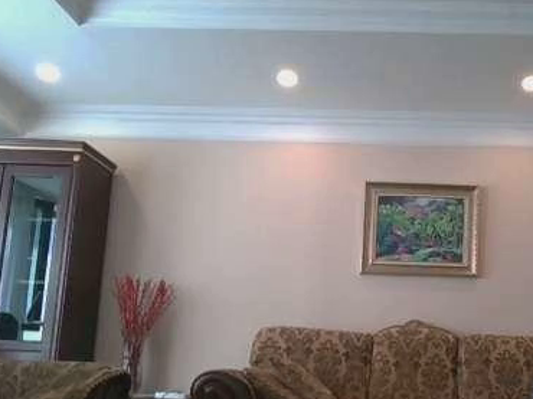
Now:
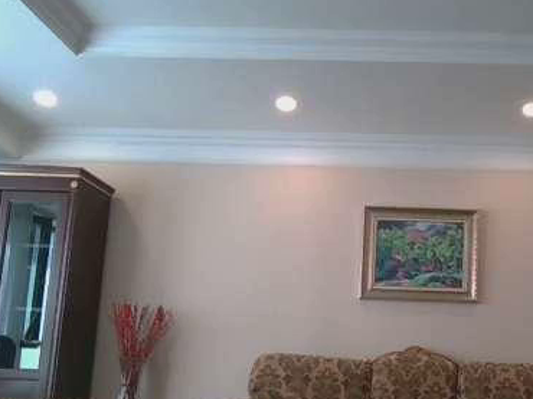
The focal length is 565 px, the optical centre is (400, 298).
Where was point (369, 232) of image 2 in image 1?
[370, 208]
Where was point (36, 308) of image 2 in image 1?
[39, 281]
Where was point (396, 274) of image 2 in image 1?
[397, 249]
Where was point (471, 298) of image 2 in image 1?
[471, 273]
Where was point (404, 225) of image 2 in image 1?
[404, 201]
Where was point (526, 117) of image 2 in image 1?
[526, 91]
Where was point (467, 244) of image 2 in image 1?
[467, 219]
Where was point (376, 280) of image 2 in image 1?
[377, 255]
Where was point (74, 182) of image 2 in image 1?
[76, 156]
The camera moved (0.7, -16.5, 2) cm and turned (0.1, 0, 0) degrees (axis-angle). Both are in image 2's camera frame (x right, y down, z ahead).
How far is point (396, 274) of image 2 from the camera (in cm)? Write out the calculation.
In image 1: (397, 249)
Lens distortion: small
Corrected for the turn = (397, 249) rotated by (-0.1, 0, 0) degrees = (397, 250)
Shift in y = 250 − 274 = -24 px
Pixels from centre = 250 − 298 = -48 px
Depth = (focal length × move down − pixels from centre × move ahead) / shift = (565 × (-16.5) − (-48) × 2) / (-24) = (-9322.5 − (-96)) / (-24) = -9226.5 / (-24) = 384.4 cm
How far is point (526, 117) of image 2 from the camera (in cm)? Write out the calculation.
In image 1: (526, 91)
Lens distortion: small
Corrected for the turn = (526, 91) rotated by (-0.1, 0, 0) degrees = (526, 92)
Shift in y = 92 − 117 = -25 px
Pixels from centre = 92 − 298 = -206 px
Depth = (focal length × move down − pixels from centre × move ahead) / shift = (565 × (-16.5) − (-206) × 2) / (-25) = (-9322.5 − (-412)) / (-25) = -8910.5 / (-25) = 356.4 cm
